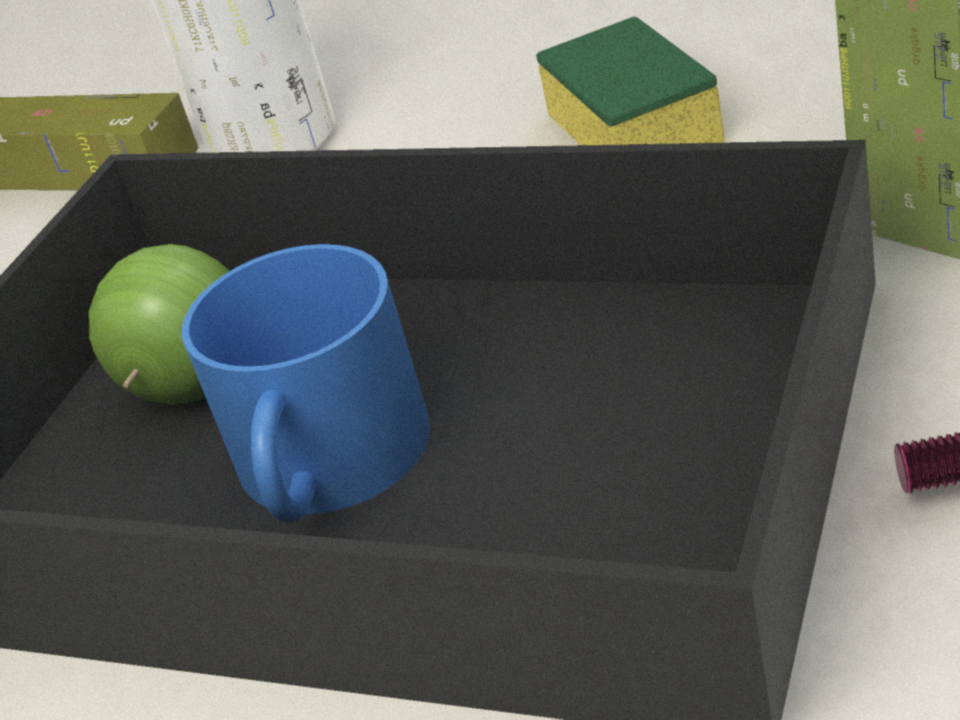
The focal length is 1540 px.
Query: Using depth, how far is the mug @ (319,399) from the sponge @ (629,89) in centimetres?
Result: 28.5 cm.
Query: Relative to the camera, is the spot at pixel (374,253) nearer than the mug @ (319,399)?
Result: No.
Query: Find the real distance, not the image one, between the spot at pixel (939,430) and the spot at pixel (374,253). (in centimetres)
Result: 29.5 cm.
